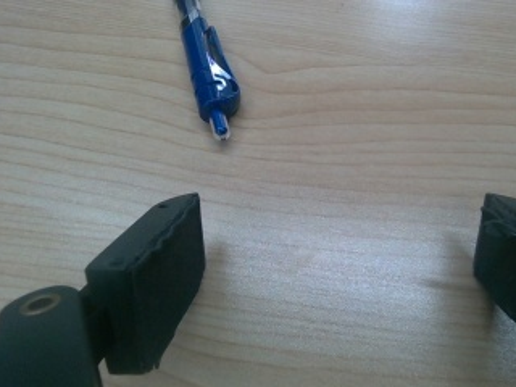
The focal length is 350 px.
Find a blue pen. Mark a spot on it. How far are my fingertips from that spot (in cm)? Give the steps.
Where the fingertips would meet: pixel (336, 213), depth ≈ 11.2 cm
Blue pen: pixel (213, 79), depth ≈ 12.8 cm
Ahead = object depth − fingertip depth = 12.8 − 11.2 = 1.6 cm
Right of the fingertips ≈ -4.4 cm
Down from the fingertips ≈ -4.8 cm
Distance = √(ahead² + right² + down²) = √(1.6² + (-4.4)² + (-4.8)²) = 6.7 cm
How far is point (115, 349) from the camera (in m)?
0.063
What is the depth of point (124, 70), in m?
0.142
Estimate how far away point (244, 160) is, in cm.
12.1
